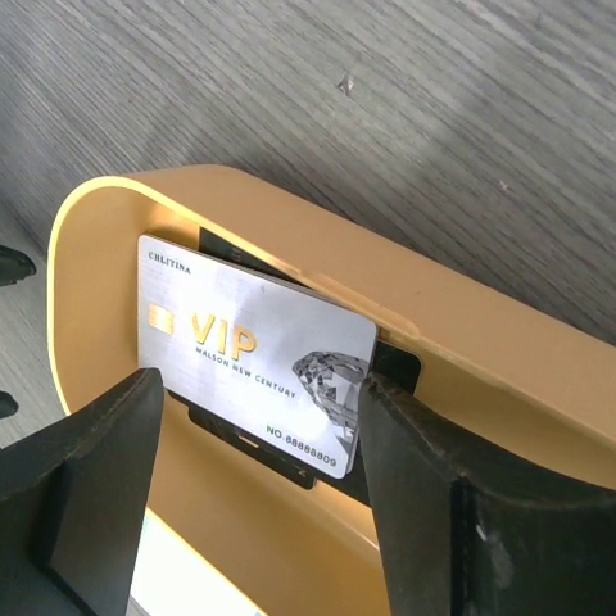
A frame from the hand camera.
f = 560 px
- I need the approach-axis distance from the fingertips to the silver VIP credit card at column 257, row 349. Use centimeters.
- About 1.4 centimeters.
